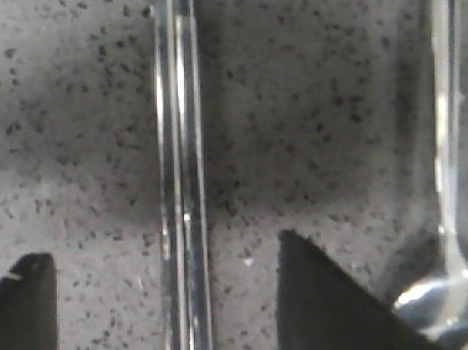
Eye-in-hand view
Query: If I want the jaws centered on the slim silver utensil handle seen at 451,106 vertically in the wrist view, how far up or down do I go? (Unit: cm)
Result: 1.9 centimetres up
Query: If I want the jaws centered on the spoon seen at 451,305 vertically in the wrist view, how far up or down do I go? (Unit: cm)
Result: 3.8 centimetres down
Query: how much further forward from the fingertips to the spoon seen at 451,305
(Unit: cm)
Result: about 5.0 centimetres
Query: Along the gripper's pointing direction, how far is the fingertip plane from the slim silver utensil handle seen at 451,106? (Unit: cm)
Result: about 5.7 centimetres
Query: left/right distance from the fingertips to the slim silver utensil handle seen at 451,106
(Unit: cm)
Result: 7.4 centimetres to the right
